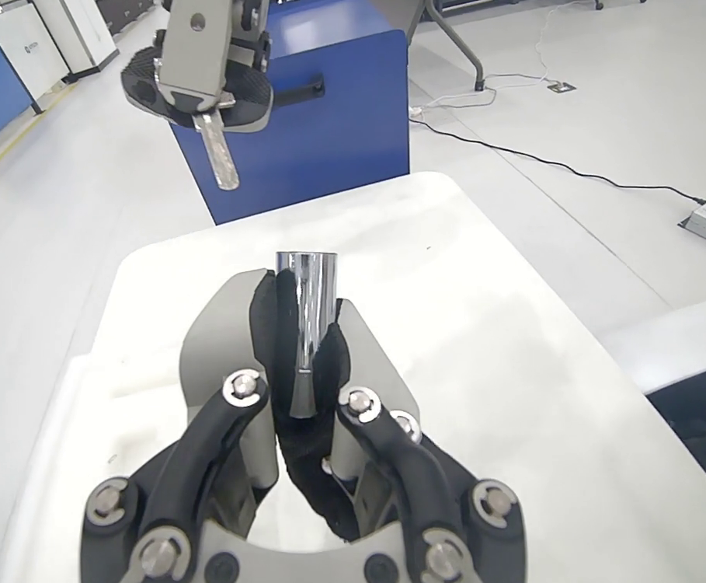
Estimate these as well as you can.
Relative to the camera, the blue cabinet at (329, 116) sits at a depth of 63 cm.
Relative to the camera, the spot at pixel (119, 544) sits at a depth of 6 cm.
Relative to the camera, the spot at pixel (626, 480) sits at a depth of 30 cm.
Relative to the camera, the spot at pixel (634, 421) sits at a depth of 34 cm.
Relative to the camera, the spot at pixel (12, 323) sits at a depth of 144 cm.
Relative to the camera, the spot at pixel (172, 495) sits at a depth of 6 cm.
